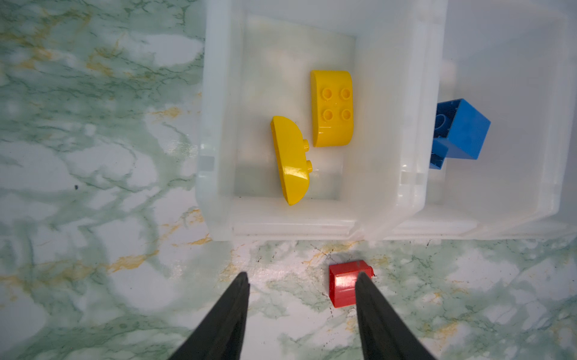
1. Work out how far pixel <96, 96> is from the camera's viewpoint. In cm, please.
Pixel <96, 96> has a depth from the camera of 15 centimeters.
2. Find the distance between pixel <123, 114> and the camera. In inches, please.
In camera coordinates, pixel <123, 114> has a depth of 6 inches.
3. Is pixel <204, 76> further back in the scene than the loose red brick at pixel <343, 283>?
No.
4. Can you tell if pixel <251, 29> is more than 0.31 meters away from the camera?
No.
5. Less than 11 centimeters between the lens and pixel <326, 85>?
No.
